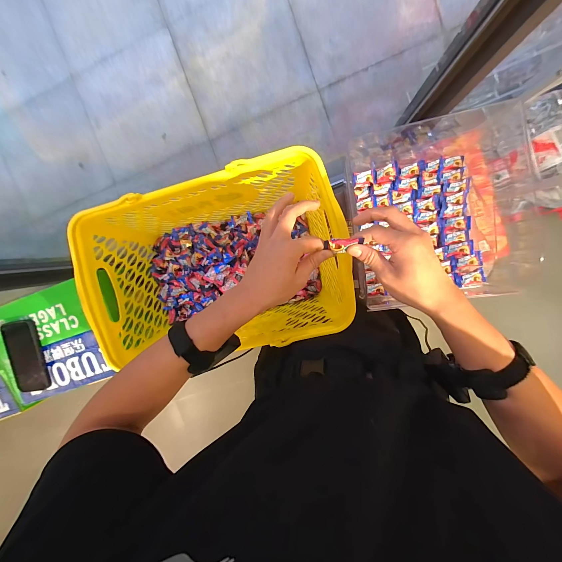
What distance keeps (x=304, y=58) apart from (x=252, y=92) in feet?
0.937

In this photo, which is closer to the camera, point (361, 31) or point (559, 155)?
point (559, 155)

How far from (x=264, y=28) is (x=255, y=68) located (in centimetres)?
17.2

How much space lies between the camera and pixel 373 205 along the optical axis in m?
0.527

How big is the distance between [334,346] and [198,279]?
1.214 ft

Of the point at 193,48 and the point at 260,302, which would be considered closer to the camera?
the point at 260,302

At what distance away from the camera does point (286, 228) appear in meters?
0.326

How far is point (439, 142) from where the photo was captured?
50.0 centimetres

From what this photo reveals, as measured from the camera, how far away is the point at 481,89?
3.332 ft

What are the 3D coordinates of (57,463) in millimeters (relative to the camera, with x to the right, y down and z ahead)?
(-216, 176, 245)

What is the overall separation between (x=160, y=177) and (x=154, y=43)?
660mm

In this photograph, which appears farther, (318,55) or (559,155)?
(318,55)

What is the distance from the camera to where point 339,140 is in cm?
124.6

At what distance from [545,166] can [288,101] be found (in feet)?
3.403

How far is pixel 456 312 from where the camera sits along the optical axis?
0.283 m

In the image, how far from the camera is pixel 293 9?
117.1cm

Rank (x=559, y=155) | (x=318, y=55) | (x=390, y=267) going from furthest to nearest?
(x=318, y=55), (x=559, y=155), (x=390, y=267)

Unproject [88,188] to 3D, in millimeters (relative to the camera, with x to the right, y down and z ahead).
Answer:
(-1053, -502, 1382)

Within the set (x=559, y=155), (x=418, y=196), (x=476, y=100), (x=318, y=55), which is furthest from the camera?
(x=318, y=55)

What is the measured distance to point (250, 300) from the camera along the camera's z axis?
11.76 inches

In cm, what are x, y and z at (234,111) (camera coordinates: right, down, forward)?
(-23.1, -85.0, 127.2)

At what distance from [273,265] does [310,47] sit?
4.624 feet

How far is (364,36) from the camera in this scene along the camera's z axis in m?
1.165
